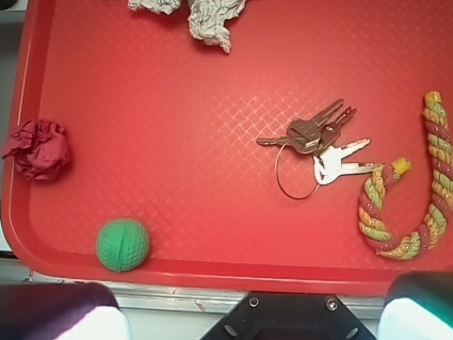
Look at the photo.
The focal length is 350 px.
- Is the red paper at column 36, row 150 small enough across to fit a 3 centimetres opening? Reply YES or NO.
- NO
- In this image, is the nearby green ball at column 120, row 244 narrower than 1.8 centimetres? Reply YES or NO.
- NO
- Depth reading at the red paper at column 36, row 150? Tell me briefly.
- Looking through the camera, the red paper at column 36, row 150 is about 27.2 centimetres away.
